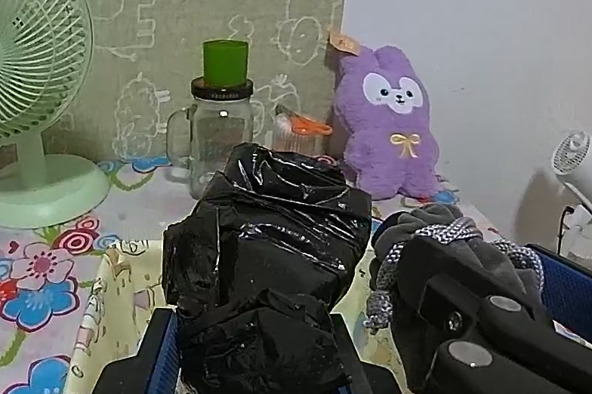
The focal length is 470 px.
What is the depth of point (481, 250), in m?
0.121
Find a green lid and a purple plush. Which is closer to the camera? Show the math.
Green lid: pixel (223, 54), depth ≈ 49.4 cm
Purple plush: pixel (383, 106), depth ≈ 57.8 cm
Depths: 49.4 < 57.8
Closer: green lid
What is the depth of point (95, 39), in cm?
58.4
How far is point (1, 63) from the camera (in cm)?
36.5
